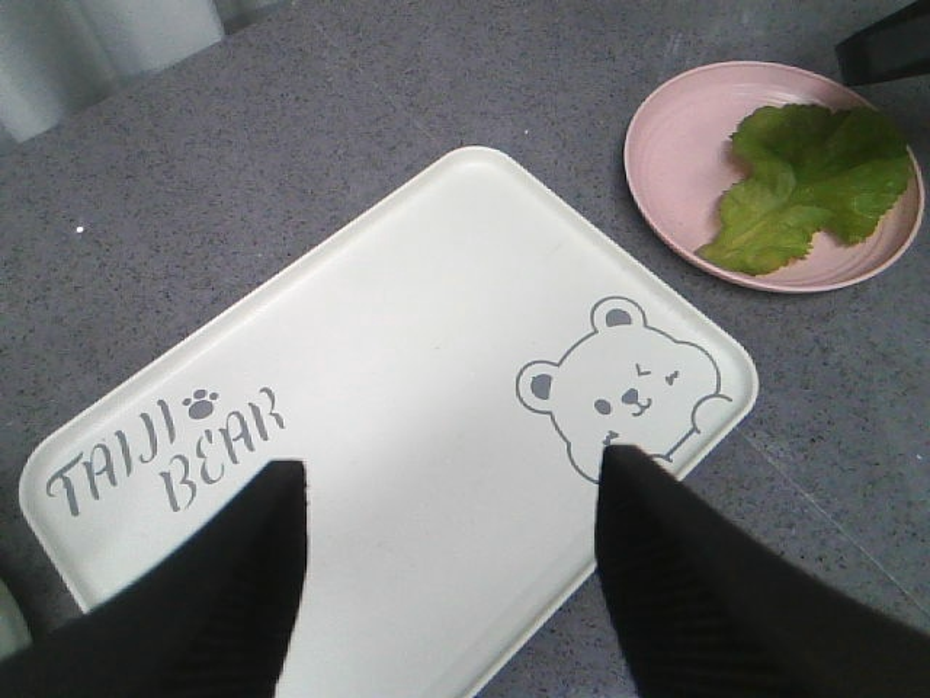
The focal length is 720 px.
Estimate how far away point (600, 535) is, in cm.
11.7
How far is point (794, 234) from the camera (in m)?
0.467
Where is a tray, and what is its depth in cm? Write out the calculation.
Location: (451, 359)
Edges: (234, 305), (550, 613)
Size in the image = √((550 - 234)² + (613 - 305)²) = 441 px
Physical size ≈ 26.1 cm
Depth = focal length · physical size / size in the image = 720 · 26.1 / 441 = 42.6 cm
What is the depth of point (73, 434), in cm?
42.3
